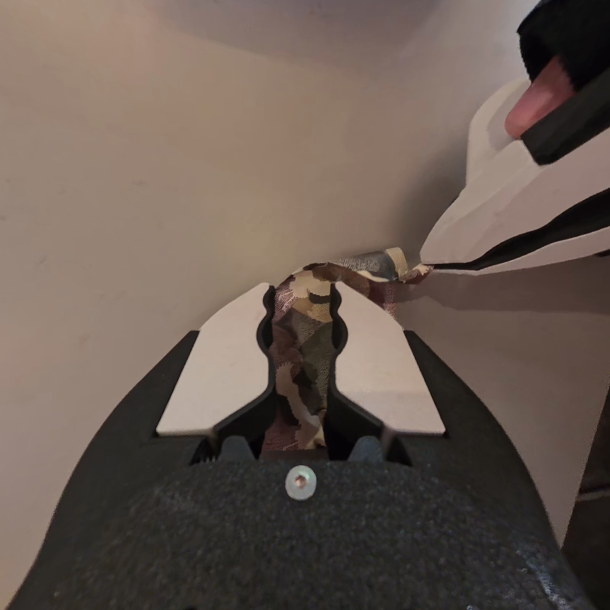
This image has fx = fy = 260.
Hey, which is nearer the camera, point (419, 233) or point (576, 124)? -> point (576, 124)
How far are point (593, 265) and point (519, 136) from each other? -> approximately 111 millimeters
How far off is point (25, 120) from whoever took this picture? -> approximately 169 millimeters
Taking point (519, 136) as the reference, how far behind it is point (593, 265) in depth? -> approximately 57 millimeters
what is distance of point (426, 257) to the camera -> approximately 118 millimeters
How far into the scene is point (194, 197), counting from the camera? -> approximately 158 millimeters
